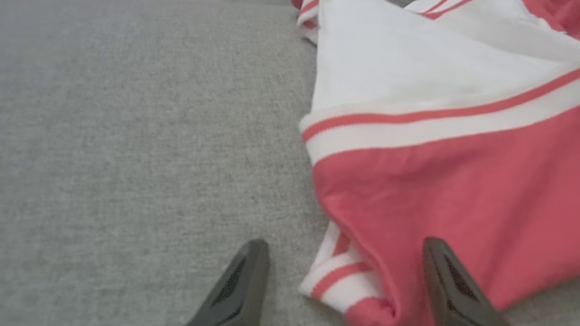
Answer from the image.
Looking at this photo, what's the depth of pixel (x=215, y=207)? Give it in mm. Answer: 113 millimetres
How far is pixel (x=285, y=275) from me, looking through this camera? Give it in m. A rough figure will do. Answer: 0.10 metres
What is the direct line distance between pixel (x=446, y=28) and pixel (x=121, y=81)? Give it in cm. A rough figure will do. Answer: 14 centimetres
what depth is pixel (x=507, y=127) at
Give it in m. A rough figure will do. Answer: 0.13 metres
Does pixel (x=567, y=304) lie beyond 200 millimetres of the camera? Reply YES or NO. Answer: NO
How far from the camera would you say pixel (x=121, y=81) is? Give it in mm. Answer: 160 millimetres
